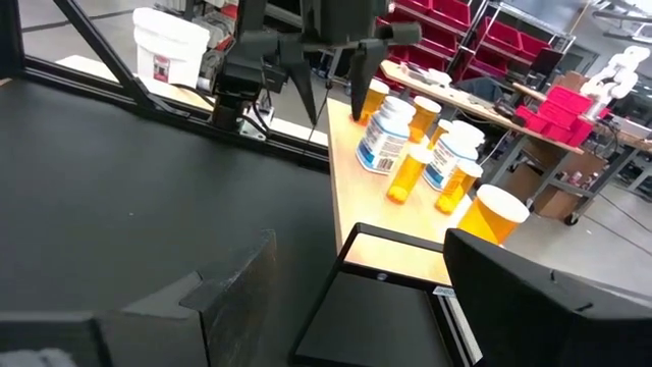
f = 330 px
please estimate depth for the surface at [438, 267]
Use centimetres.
28.8 cm

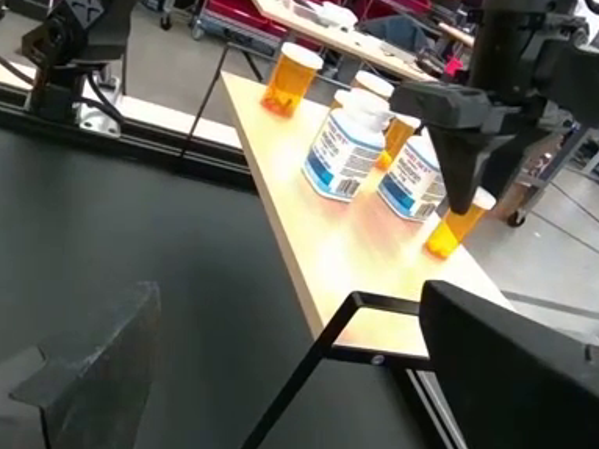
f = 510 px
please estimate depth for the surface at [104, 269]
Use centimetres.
44.5 cm

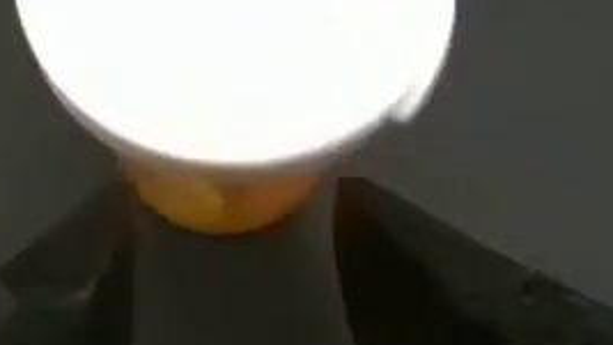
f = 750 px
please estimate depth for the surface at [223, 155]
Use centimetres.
7.1 cm

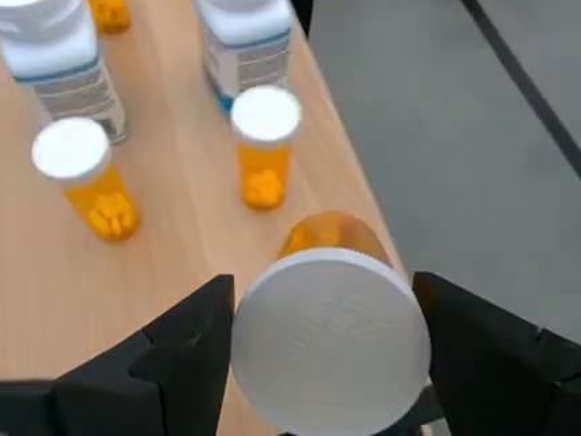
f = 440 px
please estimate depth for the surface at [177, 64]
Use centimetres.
25.0 cm

